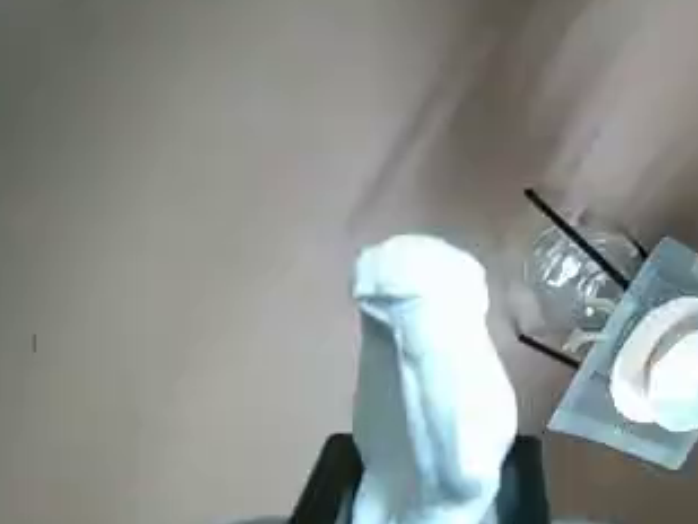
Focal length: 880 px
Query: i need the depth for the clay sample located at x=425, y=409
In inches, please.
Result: 5 inches
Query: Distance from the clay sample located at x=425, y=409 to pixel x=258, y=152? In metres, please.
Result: 0.36 metres
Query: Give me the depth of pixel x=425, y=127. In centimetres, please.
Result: 51 centimetres
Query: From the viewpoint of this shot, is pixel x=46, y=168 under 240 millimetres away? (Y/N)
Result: N
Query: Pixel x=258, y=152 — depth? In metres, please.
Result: 0.48 metres
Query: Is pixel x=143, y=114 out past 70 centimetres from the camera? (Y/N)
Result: N
